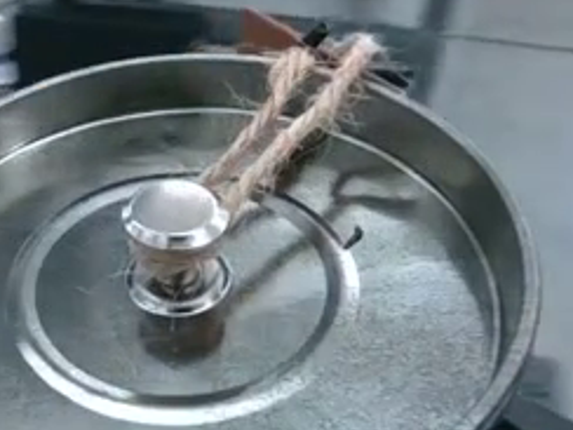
Measured from the camera, the closer of the spot at pixel [203, 419] and the spot at pixel [506, 222] is the spot at pixel [203, 419].
Looking through the camera, the spot at pixel [15, 27] is about 227.0 cm away.
From the viewpoint of this photo, the spot at pixel [17, 370] is 9.3 cm away.
From the viewpoint of this photo, the spot at pixel [381, 243] is 11.7 cm away.
Seen from the camera, the spot at pixel [57, 247] lies at a depth of 11.3 cm.
